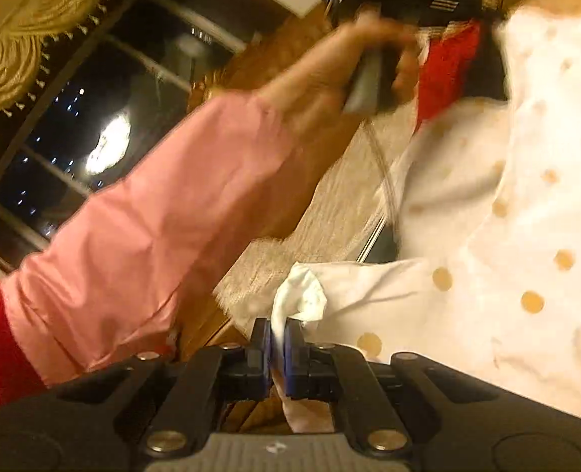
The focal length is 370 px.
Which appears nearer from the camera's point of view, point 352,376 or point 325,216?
point 352,376

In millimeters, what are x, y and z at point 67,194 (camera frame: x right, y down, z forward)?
(-1685, -333, 2490)

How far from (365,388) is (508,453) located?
0.034 m

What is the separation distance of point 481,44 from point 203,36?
2809 mm

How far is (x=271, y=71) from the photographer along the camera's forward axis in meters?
1.527

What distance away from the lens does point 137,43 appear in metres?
2.509

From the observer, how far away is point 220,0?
2.277 meters

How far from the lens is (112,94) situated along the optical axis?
252.6 cm

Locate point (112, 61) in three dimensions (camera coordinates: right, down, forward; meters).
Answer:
(-1.362, -1.378, 2.465)

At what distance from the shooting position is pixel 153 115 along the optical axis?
2633mm

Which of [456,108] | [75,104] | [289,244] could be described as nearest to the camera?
[456,108]

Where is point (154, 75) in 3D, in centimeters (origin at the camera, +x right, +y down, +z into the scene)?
(-103.6, -125.6, 259.6)

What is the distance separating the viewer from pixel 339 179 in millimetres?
1163

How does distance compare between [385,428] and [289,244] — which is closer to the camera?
[385,428]

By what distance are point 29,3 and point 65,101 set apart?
926mm

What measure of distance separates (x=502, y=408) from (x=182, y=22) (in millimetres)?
3197

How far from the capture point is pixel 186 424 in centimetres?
6.0

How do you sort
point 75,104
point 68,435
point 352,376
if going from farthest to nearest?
point 75,104
point 352,376
point 68,435

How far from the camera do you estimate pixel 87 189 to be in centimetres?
254.4

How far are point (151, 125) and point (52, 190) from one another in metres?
0.923

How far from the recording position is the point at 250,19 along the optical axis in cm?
235.0

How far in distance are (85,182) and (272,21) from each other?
1807mm

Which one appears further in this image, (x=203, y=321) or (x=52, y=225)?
(x=52, y=225)
